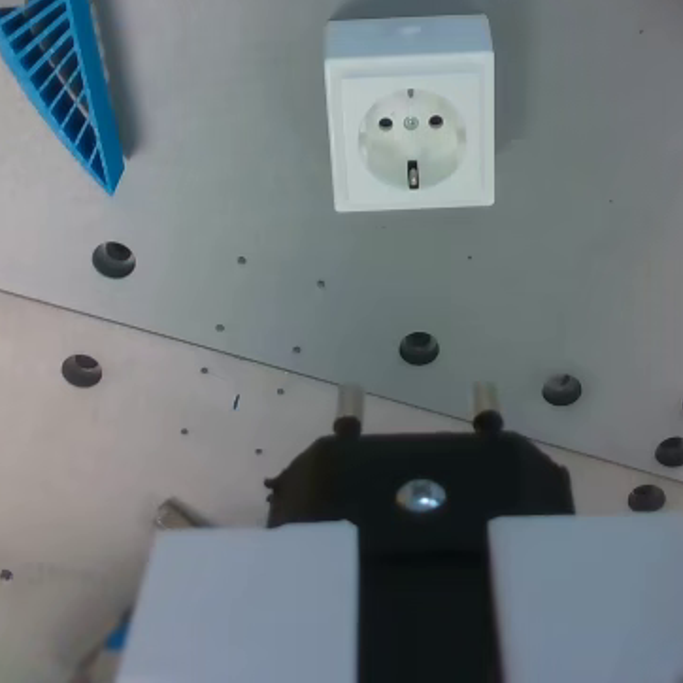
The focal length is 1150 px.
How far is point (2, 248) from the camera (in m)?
0.492
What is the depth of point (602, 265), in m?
0.496
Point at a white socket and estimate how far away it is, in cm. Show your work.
Position in the image: (410, 80)
Endpoints: (407, 20), (415, 206)
Size in pixels = √((415 − 407)² + (206 − 20)²) = 186 px
Actual size ≈ 7.1 cm
Distance = focal length × actual size ÷ size in pixels = 1150 × 7.1 ÷ 186 = 43.9 cm
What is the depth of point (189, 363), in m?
0.517
